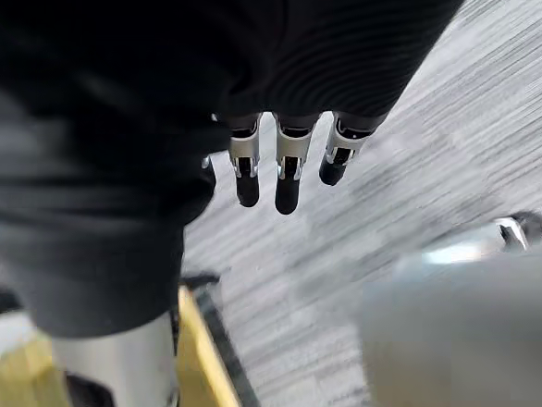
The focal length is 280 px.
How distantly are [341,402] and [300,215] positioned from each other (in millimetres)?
375

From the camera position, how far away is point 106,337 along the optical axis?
0.169ft

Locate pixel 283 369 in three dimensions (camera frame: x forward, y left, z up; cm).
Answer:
(56.4, -2.6, -34.9)

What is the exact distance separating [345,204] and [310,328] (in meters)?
0.26

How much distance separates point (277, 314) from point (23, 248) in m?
0.59

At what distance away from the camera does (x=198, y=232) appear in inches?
27.16

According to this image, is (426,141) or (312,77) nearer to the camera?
(312,77)

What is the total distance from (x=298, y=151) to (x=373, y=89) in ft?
0.23

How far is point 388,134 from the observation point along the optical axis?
56.0cm

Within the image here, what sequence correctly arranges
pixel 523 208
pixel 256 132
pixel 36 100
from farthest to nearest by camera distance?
pixel 523 208, pixel 256 132, pixel 36 100

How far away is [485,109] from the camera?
0.51 meters

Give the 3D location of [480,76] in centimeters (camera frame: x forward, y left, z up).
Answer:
(52.0, -37.9, 22.9)

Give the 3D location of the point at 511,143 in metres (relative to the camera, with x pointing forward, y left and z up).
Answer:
(0.487, -0.411, 0.102)

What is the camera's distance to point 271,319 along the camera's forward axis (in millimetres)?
588

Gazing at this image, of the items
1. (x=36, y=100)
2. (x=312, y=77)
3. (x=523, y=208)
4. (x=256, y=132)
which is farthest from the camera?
(x=523, y=208)

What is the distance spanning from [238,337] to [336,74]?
0.65 m

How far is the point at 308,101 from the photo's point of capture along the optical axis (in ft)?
0.23

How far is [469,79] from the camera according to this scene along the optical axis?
0.53 m

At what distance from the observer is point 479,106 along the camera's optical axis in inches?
20.18

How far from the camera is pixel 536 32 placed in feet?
1.64

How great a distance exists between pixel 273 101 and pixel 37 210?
2.07 inches

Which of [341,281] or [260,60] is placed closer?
[260,60]

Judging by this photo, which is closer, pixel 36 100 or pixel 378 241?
pixel 36 100
